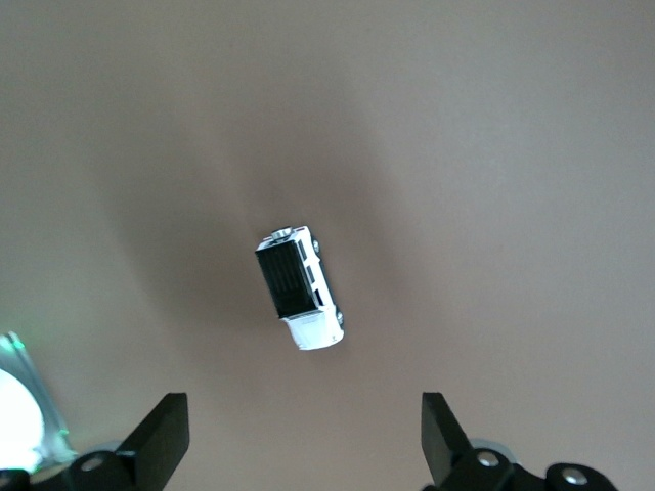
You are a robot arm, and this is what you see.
The spot at pixel column 75, row 273 — depth?

roughly 47.9 cm

How far away from the viewer does the spot at pixel column 583, row 113 sit?

roughly 33.2 cm

Say the depth of the spot at pixel column 165, row 59.

roughly 39.5 cm

Tell me the distance between the camera and the spot at pixel column 253, row 39.

roughly 37.3 cm

